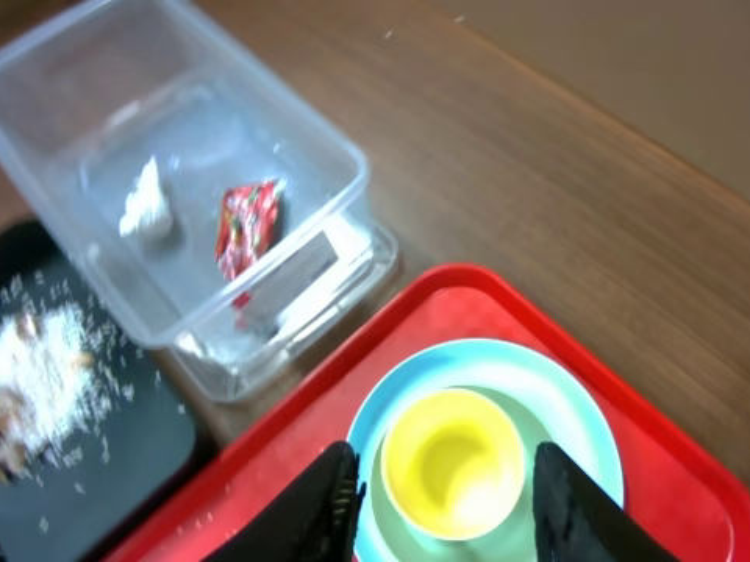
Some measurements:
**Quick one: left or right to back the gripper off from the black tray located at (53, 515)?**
right

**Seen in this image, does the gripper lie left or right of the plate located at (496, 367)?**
left

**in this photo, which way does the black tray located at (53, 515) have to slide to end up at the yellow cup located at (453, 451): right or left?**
right

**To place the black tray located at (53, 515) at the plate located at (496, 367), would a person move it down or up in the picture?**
up

